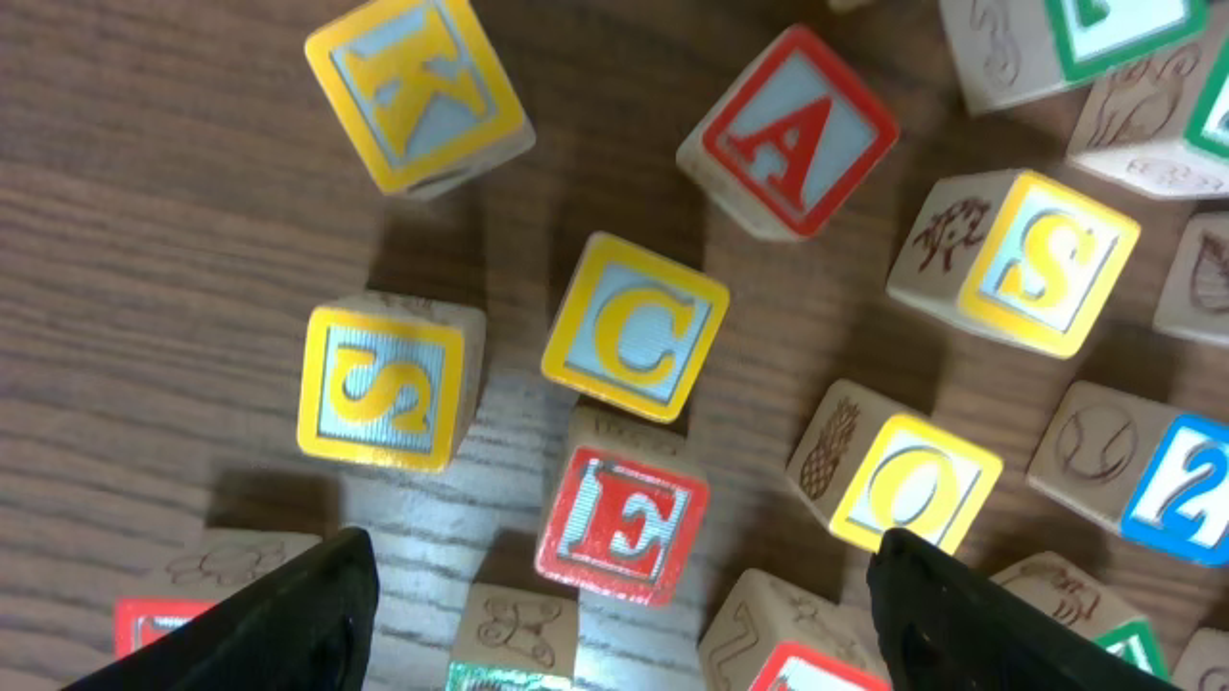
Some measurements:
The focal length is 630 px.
Question: Which direction would be a mistaken instruction for sliding from the yellow-framed cube at pixel (404,60) over to the yellow cube at pixel (642,313) in this image, left or right?
Answer: Left

Question: If this photo were rotated 90 degrees counterclockwise, would the yellow cube at pixel (642,313) be below or above the yellow-framed cube at pixel (404,60)?
Answer: Above

